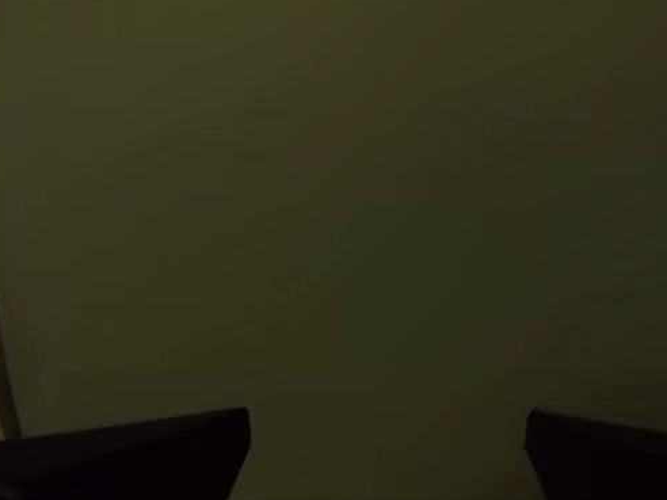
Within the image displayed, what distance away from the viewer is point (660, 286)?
1.378ft

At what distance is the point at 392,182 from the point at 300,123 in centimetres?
10.9

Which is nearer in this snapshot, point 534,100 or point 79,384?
point 534,100

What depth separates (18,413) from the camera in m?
0.580

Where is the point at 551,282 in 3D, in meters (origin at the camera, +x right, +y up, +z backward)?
(0.220, -0.030, -0.440)

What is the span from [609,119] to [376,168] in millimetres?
248

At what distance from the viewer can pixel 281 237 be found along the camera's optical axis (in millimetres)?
476

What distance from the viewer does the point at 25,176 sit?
521 millimetres

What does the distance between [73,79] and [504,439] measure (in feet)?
2.201

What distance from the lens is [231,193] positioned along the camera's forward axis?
47.8cm

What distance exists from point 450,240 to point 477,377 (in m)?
0.149

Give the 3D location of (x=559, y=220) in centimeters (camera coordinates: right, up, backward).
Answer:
(22.4, 3.4, -43.1)

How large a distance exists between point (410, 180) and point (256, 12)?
245 mm

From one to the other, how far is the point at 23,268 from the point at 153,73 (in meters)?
0.314

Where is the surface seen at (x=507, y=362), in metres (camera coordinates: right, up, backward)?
(0.181, -0.116, -0.456)

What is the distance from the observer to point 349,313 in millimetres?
475

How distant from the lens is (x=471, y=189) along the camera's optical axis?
1.447 feet

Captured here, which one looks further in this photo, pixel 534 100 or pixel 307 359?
pixel 307 359

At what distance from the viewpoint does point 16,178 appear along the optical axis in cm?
52.3

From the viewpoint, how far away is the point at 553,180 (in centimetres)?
42.7

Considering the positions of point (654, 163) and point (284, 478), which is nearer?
point (654, 163)
